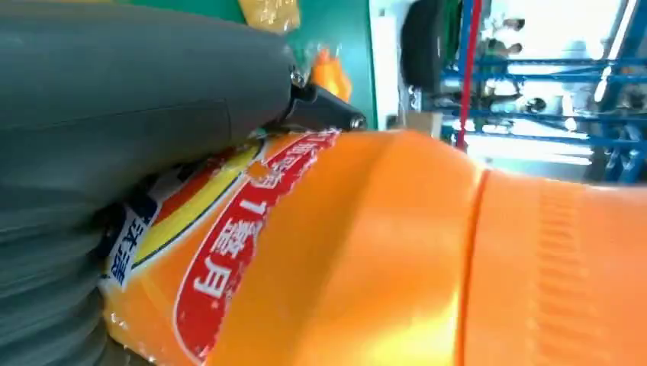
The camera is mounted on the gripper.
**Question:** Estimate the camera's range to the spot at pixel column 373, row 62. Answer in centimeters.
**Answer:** Depth: 73.0 cm.

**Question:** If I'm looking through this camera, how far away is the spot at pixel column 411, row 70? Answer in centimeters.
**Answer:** Somewhere near 91.8 cm.

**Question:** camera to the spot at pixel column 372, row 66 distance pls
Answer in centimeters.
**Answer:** Its depth is about 72.8 cm.

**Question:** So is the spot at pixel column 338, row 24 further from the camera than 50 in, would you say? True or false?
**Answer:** False.

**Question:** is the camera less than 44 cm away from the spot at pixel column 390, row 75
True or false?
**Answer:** False.

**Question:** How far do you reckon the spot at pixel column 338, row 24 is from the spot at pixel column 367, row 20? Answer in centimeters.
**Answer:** Close to 13.5 cm.

